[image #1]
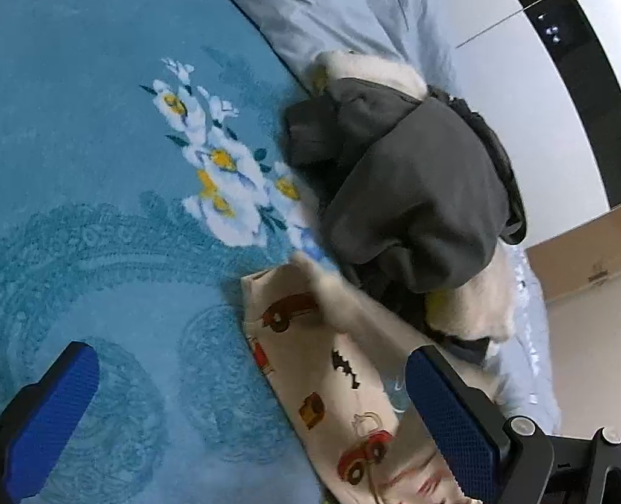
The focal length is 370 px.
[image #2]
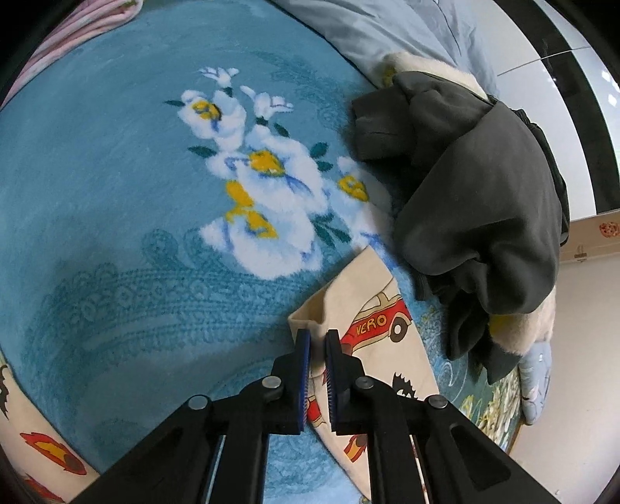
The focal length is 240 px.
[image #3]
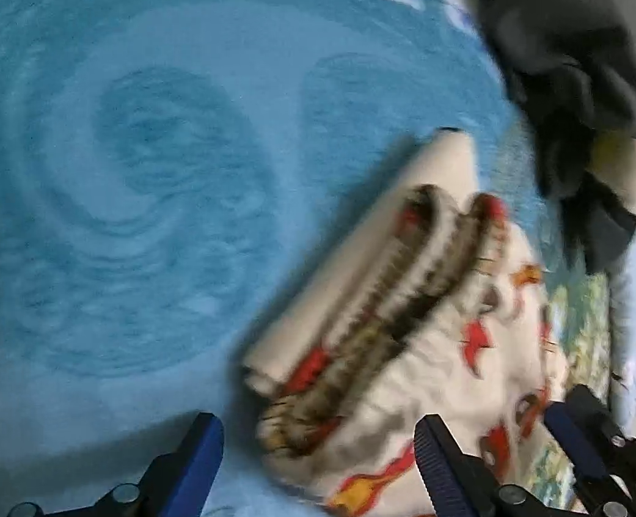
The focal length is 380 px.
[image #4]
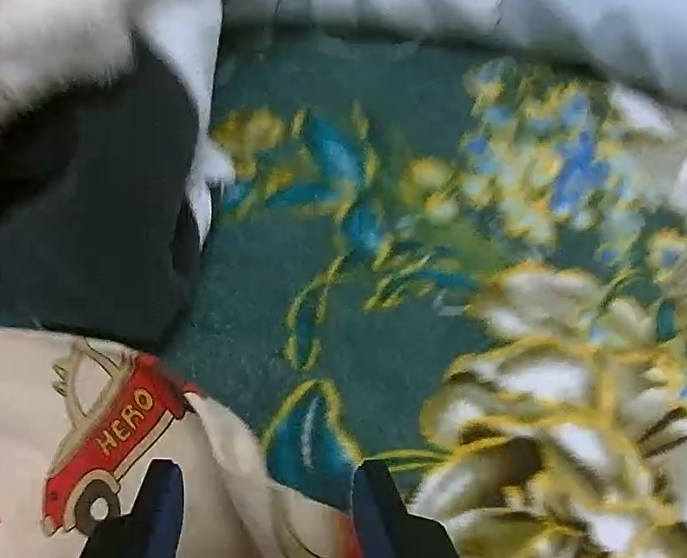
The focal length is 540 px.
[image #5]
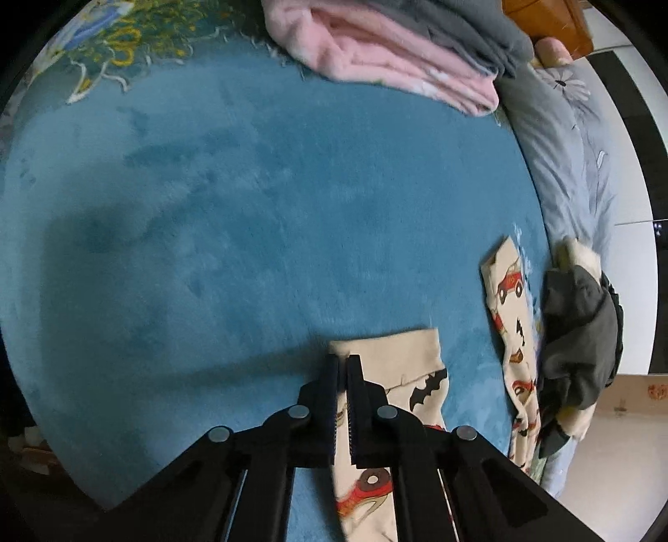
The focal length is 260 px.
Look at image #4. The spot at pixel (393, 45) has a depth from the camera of 0.26 metres.
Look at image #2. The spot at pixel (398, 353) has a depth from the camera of 0.18 metres.
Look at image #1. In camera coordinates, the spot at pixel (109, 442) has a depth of 0.16 metres.
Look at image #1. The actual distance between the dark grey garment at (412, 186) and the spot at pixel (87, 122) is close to 0.28 metres.
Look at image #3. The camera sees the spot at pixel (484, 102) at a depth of 0.23 metres.
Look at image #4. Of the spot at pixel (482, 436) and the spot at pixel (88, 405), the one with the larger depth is the spot at pixel (482, 436).
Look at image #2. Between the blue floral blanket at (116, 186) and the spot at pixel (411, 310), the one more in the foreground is the blue floral blanket at (116, 186).
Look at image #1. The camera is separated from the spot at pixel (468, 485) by 0.07 metres.
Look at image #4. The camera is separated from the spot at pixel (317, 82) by 0.25 metres.
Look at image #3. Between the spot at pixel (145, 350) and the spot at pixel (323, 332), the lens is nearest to the spot at pixel (145, 350).
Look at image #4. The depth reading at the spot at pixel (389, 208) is 0.22 metres.
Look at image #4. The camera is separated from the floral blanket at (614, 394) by 0.20 metres.
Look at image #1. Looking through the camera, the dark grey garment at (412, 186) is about 0.33 metres away.
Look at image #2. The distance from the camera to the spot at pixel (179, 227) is 0.13 metres.
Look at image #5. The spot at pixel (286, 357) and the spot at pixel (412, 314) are 0.10 metres apart.
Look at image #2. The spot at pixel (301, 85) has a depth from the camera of 0.20 metres.
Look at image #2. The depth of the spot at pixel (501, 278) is 0.15 metres.
